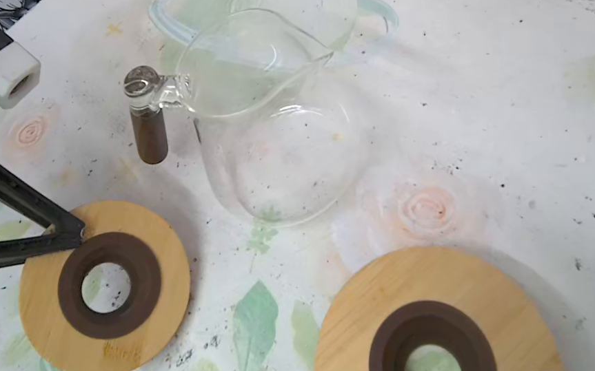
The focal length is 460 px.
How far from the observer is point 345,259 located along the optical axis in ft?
1.004

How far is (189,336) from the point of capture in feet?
1.029

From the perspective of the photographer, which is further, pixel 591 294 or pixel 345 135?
pixel 345 135

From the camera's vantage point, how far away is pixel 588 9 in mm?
334

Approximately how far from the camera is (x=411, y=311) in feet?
0.838

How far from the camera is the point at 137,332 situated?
0.961 feet

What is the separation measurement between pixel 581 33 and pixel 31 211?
386 mm

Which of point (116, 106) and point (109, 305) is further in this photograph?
point (116, 106)

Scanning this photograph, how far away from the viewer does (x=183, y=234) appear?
34.9cm

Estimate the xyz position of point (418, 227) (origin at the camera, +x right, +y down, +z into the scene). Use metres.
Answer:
(0.077, 0.024, 0.301)

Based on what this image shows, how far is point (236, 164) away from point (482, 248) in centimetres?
18.6

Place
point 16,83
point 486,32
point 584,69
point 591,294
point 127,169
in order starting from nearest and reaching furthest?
1. point 591,294
2. point 16,83
3. point 584,69
4. point 486,32
5. point 127,169

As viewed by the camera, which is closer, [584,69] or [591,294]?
[591,294]

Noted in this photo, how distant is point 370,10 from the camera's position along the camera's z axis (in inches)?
15.58

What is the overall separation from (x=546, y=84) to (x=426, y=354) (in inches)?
7.51

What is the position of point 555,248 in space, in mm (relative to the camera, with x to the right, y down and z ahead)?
(149, 33, 272)

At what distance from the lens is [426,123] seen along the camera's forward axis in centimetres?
33.1

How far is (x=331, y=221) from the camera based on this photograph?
32.0 cm

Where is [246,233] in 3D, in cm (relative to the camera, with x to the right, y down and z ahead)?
(-3.6, 3.1, 33.5)

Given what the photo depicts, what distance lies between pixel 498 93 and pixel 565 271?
12.1cm

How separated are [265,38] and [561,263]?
288mm

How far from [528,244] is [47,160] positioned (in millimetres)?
400

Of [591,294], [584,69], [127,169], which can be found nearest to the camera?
[591,294]
